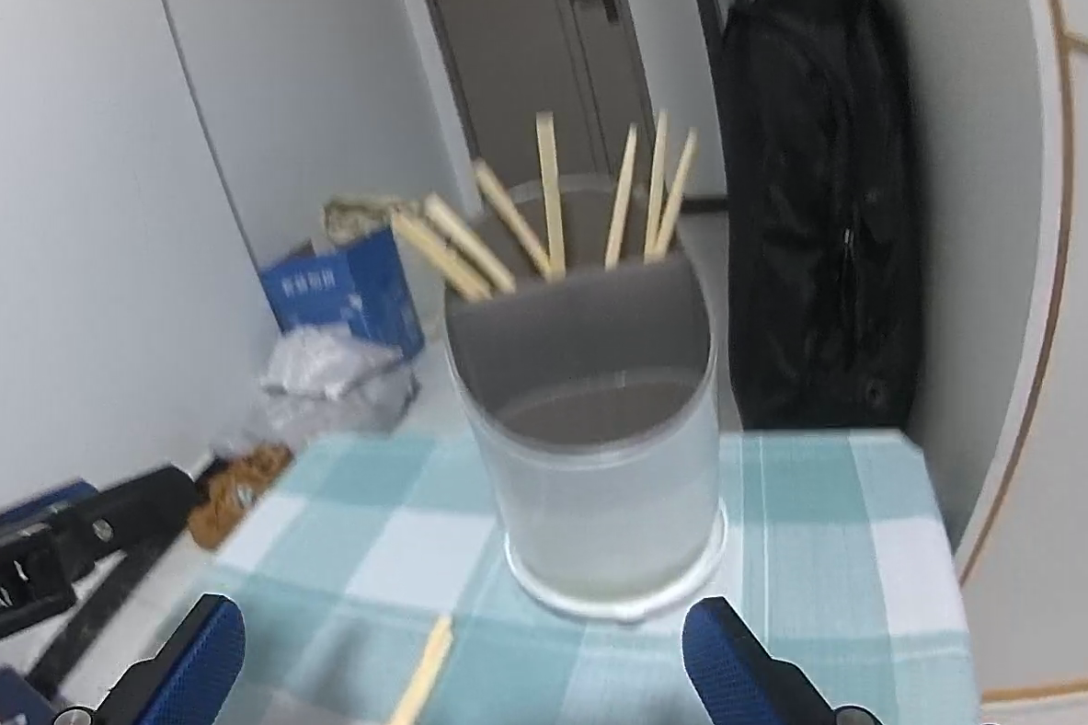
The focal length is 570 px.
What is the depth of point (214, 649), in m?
0.090
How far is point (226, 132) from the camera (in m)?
1.212
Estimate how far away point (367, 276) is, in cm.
134.0
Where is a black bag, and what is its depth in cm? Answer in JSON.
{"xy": [810, 79], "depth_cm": 26.5}
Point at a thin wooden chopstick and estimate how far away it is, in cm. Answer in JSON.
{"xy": [463, 241], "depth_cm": 24.4}
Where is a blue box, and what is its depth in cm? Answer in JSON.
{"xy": [356, 286], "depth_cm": 130.3}
